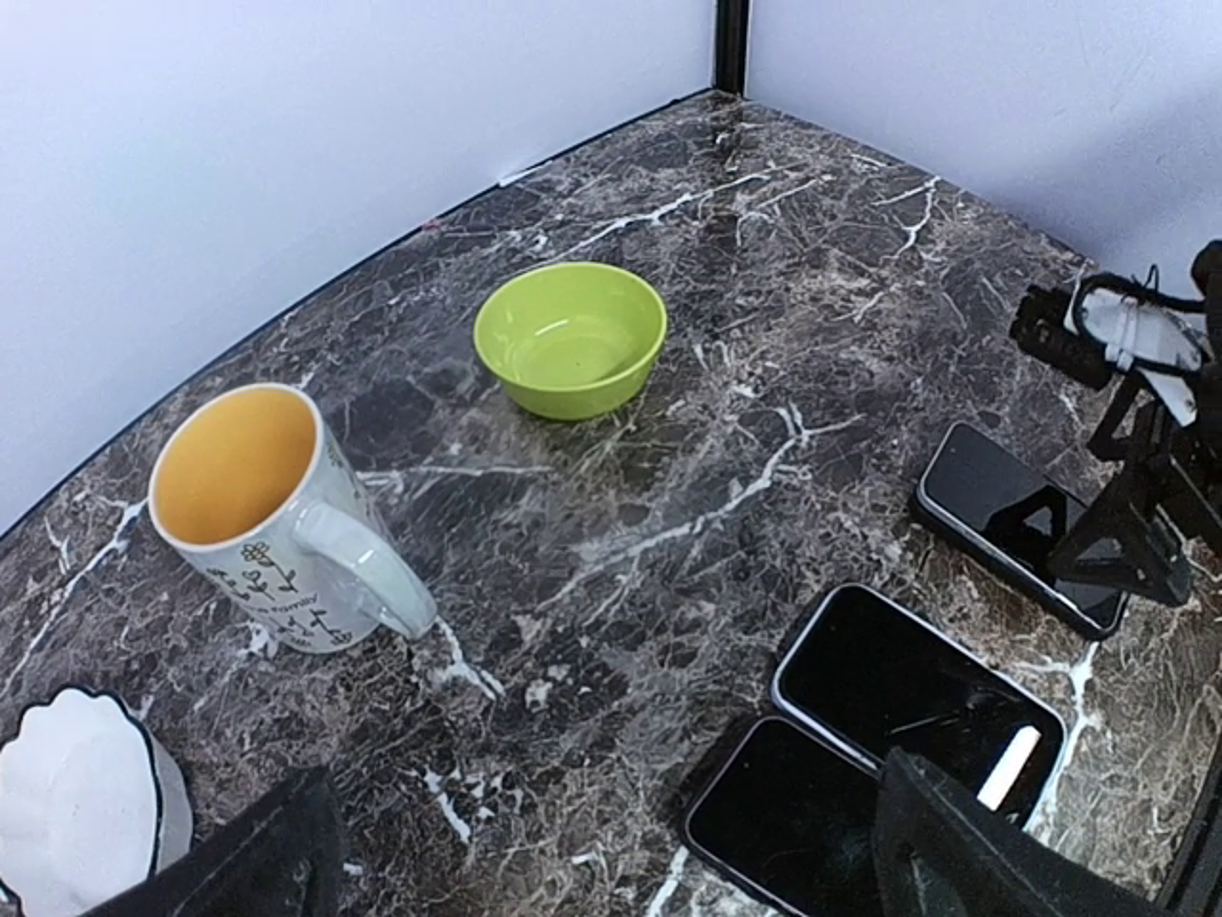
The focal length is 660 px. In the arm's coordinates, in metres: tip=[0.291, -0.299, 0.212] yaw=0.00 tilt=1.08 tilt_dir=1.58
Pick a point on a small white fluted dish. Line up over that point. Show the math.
Small white fluted dish: at (96, 807)
Where the gripper would land: (627, 864)
Gap right in the picture ≈ -0.289 m
Gap up in the picture ≈ -0.007 m (measured parallel to the ground, though from here the point appears above the landing spot)
Picture right, in the arm's axes = (cos(yaw), sin(yaw)) = (cos(0.00), sin(0.00)) = (1.000, 0.000)
Picture up, in the arm's axes = (-sin(yaw), cos(yaw)) = (0.000, 1.000)
Move = gap right × picture right + gap up × picture up = -0.289 × (1.000, 0.000) + (-0.007) × (0.000, 1.000) = (-0.289, -0.007) m
New position = tip + move = (0.291, -0.299) + (-0.289, -0.007) = (0.002, -0.306) m
Distance to move = √((-0.289)² + (-0.007)²) = 0.289 m
Lined up before moving (within 0.02 m)? 0.289 ≥ 0.02, so no
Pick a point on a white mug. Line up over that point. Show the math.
White mug: at (256, 495)
Where the gripper would land: (627, 864)
Gap right in the picture ≈ -0.179 m
Gap up in the picture ≈ 0.158 m
Picture right, in the arm's axes = (cos(yaw), sin(yaw)) = (cos(0.00), sin(0.00)) = (1.000, 0.000)
Picture up, in the arm's axes = (-sin(yaw), cos(yaw)) = (0.000, 1.000)
Move = gap right × picture right + gap up × picture up = -0.179 × (1.000, 0.000) + 0.158 × (0.000, 1.000) = (-0.179, 0.158) m
New position = tip + move = (0.291, -0.299) + (-0.179, 0.158) = (0.112, -0.141) m
Distance to move = √((-0.179)² + 0.158²) = 0.239 m
Lined up before moving (within 0.02 m)? 0.239 ≥ 0.02, so no
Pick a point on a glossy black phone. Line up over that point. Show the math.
Glossy black phone: at (783, 820)
Where the gripper would land: (627, 864)
Gap right in the picture ≈ 0.068 m
Gap up in the picture ≈ 0.014 m
Picture right, in the arm's axes = (cos(yaw), sin(yaw)) = (cos(0.00), sin(0.00)) = (1.000, 0.000)
Picture up, in the arm's axes = (-sin(yaw), cos(yaw)) = (0.000, 1.000)
Move = gap right × picture right + gap up × picture up = 0.068 × (1.000, 0.000) + 0.014 × (0.000, 1.000) = (0.068, 0.014) m
New position = tip + move = (0.291, -0.299) + (0.068, 0.014) = (0.359, -0.285) m
Distance to move = √(0.068² + 0.014²) = 0.069 m
Lined up before moving (within 0.02 m)? 0.069 ≥ 0.02, so no
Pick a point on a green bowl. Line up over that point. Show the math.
Green bowl: at (569, 335)
Where the gripper would land: (627, 864)
Gap right in the picture ≈ -0.026 m
Gap up in the picture ≈ 0.310 m
Picture right, in the arm's axes = (cos(yaw), sin(yaw)) = (cos(0.00), sin(0.00)) = (1.000, 0.000)
Picture up, in the arm's axes = (-sin(yaw), cos(yaw)) = (0.000, 1.000)
Move = gap right × picture right + gap up × picture up = -0.026 × (1.000, 0.000) + 0.310 × (0.000, 1.000) = (-0.026, 0.310) m
New position = tip + move = (0.291, -0.299) + (-0.026, 0.310) = (0.265, 0.011) m
Distance to move = √((-0.026)² + 0.310²) = 0.311 m
Lined up before moving (within 0.02 m)? 0.311 ≥ 0.02, so no
